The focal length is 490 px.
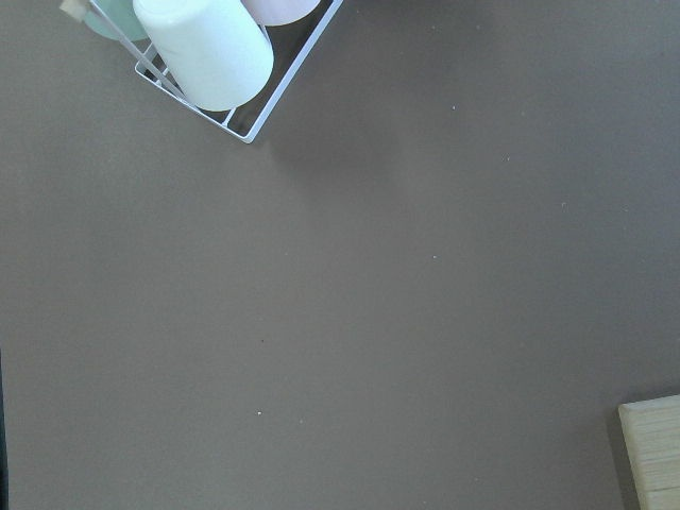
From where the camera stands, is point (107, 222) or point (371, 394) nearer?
point (371, 394)

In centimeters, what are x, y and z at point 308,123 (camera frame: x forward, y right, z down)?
(45.3, -2.9, -12.3)

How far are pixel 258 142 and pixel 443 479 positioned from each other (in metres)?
0.336

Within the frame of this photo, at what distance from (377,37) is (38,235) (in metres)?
0.372

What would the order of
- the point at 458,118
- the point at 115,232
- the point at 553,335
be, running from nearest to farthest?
the point at 553,335
the point at 458,118
the point at 115,232

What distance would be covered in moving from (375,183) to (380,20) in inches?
5.98

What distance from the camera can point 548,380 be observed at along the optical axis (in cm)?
40.8

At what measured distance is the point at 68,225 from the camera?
1.548 ft

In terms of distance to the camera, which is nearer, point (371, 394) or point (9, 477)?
point (371, 394)

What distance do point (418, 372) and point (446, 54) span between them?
28.3 cm

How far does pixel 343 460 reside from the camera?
0.422 m

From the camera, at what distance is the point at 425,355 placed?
422 millimetres

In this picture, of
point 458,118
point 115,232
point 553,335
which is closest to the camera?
point 553,335

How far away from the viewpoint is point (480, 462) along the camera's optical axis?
1.340ft

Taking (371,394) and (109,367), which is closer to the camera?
(371,394)

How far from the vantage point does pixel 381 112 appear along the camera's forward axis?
0.446 meters

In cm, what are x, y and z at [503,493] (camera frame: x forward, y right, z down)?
(40.4, 13.3, 19.3)

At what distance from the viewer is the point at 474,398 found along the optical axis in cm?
41.4

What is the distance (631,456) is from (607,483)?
31 mm

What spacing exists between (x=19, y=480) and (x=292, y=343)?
0.940 feet

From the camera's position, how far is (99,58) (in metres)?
0.484

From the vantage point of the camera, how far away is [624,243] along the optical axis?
0.411 metres

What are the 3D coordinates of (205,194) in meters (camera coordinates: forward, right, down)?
(0.458, -0.125, -0.058)
